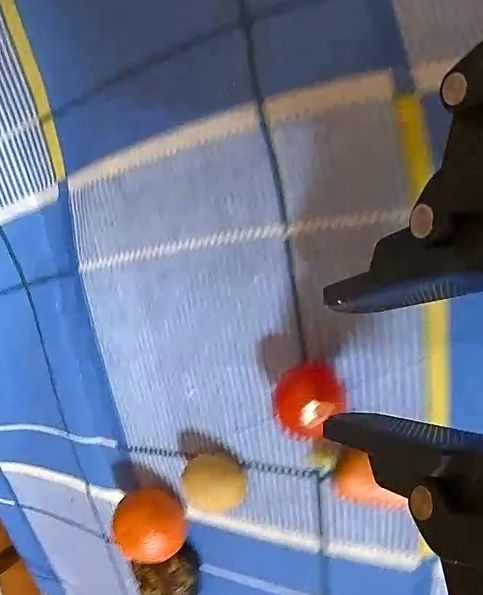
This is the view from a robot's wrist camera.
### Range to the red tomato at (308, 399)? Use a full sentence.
The z-distance from the camera to the red tomato at (308, 399) is 136 mm.

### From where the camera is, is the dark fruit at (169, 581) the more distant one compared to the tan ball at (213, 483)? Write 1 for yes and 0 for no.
1

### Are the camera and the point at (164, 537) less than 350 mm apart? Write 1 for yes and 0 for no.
1

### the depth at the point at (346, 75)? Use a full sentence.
Seen from the camera, the point at (346, 75) lies at a depth of 125 mm.

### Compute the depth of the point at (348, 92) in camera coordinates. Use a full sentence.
The point at (348, 92) has a depth from the camera of 126 mm.

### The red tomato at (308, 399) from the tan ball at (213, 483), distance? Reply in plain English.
Straight-line distance, the red tomato at (308, 399) to the tan ball at (213, 483): 66 mm.

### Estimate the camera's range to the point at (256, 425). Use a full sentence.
The scene depth at the point at (256, 425) is 175 mm.

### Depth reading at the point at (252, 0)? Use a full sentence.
Relative to the camera, the point at (252, 0) sits at a depth of 132 mm.

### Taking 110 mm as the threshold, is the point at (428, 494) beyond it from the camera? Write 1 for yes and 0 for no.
0

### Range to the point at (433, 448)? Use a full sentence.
The distance from the camera to the point at (433, 448) is 75 mm.

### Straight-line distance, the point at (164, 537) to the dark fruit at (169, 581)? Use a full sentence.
The real-world distance between the point at (164, 537) and the dark fruit at (169, 581) is approximately 40 mm.

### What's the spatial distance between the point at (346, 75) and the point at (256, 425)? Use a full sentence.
Going straight from the point at (346, 75) to the point at (256, 425) covers 134 mm.

